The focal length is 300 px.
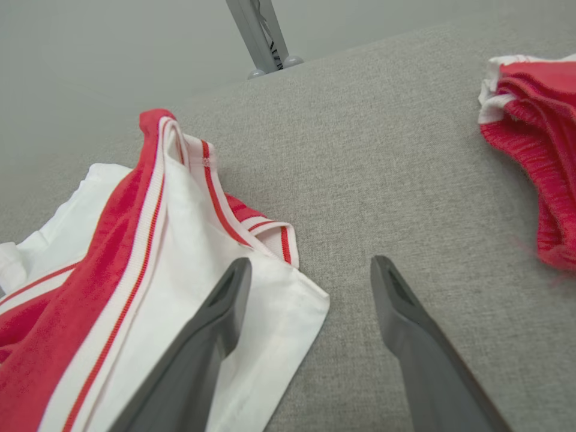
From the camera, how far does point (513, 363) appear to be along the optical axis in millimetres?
98

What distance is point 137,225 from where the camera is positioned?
0.135 metres

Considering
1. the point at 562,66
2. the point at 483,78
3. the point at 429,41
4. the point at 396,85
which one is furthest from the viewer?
the point at 429,41

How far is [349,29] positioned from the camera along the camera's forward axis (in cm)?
48.7

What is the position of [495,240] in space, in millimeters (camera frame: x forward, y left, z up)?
(120, -88, -11)

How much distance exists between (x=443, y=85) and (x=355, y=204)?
109 millimetres

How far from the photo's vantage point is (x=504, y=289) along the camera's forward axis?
0.110 meters

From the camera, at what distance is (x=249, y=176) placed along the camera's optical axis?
0.193 metres

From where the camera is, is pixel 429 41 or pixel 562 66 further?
pixel 429 41

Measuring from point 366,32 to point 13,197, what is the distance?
1.751 ft

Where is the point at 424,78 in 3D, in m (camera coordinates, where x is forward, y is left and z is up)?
(0.197, -0.093, 0.094)

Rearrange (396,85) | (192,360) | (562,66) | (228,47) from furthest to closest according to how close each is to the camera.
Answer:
1. (228,47)
2. (396,85)
3. (562,66)
4. (192,360)

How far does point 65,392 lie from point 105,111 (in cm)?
63.6

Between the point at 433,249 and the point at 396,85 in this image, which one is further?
the point at 396,85

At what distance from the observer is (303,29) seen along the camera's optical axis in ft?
1.613

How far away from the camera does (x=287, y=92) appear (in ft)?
0.817

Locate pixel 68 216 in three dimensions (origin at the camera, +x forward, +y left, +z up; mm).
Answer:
(226, 162, -1)

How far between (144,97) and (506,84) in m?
0.620

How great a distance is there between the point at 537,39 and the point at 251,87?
225 millimetres

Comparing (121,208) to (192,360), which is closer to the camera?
(192,360)

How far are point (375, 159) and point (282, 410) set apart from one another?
0.423 feet

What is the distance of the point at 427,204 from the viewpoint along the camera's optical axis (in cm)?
13.7

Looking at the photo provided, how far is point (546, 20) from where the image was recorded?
0.657 feet
